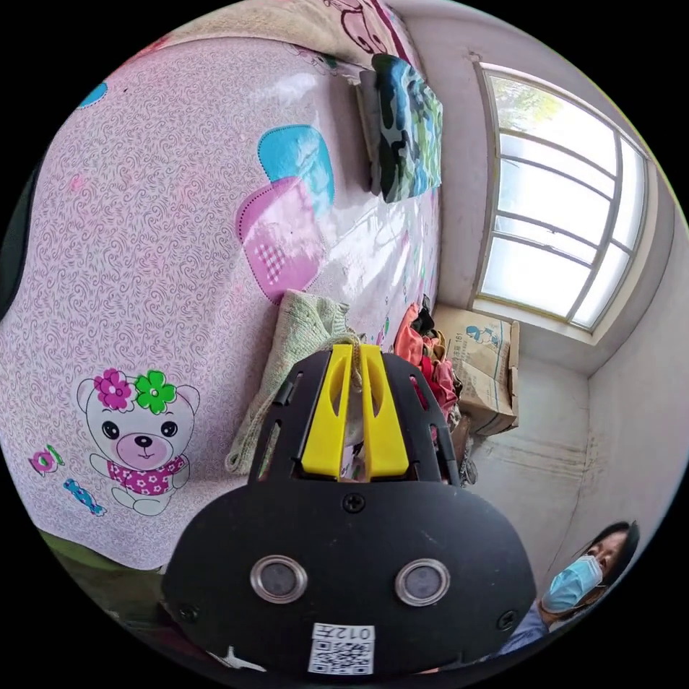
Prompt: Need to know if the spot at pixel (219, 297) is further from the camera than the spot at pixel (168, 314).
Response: yes

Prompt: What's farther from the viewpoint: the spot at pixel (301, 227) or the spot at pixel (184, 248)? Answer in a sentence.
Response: The spot at pixel (301, 227) is deeper.

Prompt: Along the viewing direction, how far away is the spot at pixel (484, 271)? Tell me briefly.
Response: Looks like 80.2 inches.

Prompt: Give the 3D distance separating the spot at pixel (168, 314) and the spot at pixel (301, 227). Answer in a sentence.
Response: I'd say 7.9 inches.

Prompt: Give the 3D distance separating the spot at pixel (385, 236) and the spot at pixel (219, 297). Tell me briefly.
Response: 20.1 inches or so.

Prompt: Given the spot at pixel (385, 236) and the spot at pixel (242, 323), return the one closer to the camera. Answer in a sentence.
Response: The spot at pixel (242, 323) is closer.

